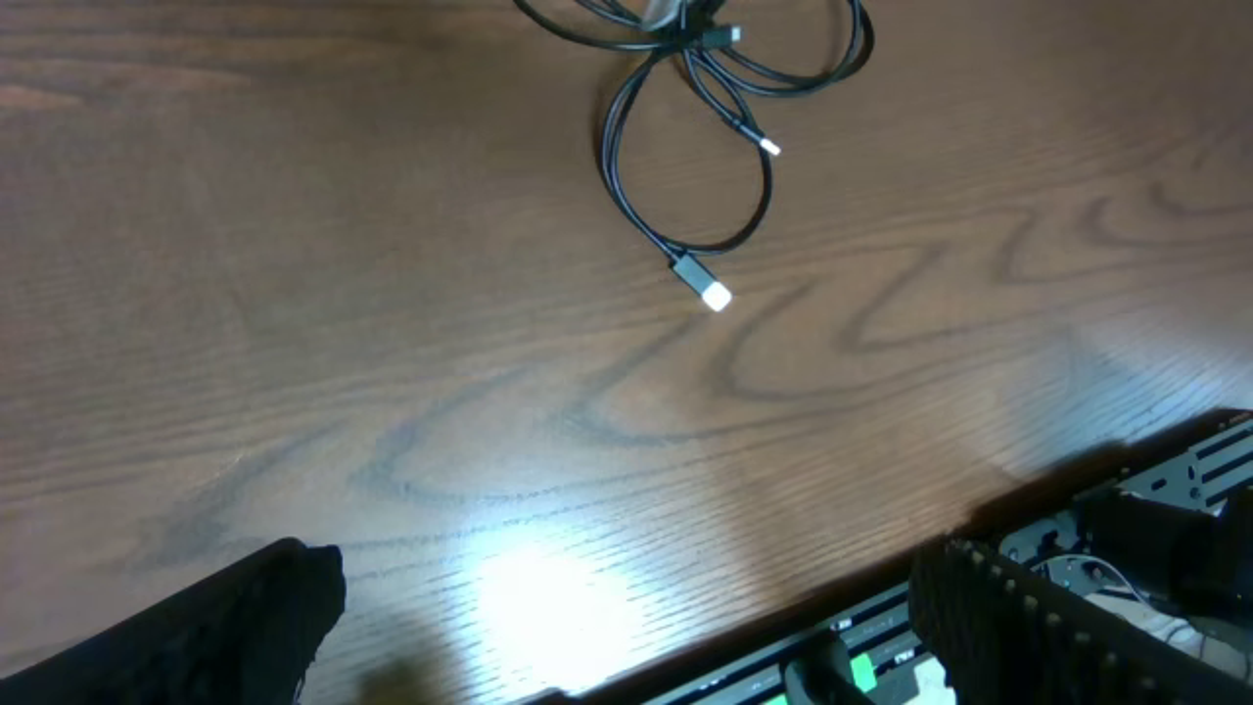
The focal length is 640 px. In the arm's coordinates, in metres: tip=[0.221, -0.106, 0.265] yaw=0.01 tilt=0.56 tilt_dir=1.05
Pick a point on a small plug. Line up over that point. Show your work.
Small plug: pixel (690, 271)
Going straight down, the gripper lands at: (480, 420)
Offset right in the picture ≈ 0.123 m
Offset up in the picture ≈ 0.090 m
Picture right, in the arm's axes = (cos(yaw), sin(yaw)) = (cos(0.01), sin(0.01)) = (1.000, 0.010)
Picture up, in the arm's axes = (-sin(yaw), cos(yaw)) = (-0.010, 1.000)
Move = offset right * picture right + offset up * picture up = 0.123 * (1.000, 0.010) + 0.090 * (-0.010, 1.000) = (0.122, 0.091) m
Target = tip + move = (0.221, -0.106) + (0.122, 0.091) = (0.343, -0.015) m
Distance to move = sqrt(0.122^2 + 0.091^2) = 0.152 m
Lined up to begin with (within 0.02 m)? 0.152 >= 0.02, so no
